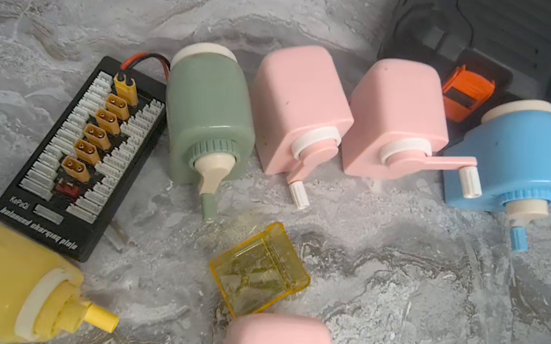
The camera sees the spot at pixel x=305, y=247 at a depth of 29.9 centimetres.
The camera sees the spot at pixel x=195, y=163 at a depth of 23.9 centimetres.
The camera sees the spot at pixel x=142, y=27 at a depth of 34.0 centimetres.
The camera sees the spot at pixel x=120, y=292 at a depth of 25.4 centimetres.
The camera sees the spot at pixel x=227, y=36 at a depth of 35.9 centimetres.
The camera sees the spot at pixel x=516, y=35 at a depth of 33.1 centimetres.
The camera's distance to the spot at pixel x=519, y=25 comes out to 33.7 centimetres.
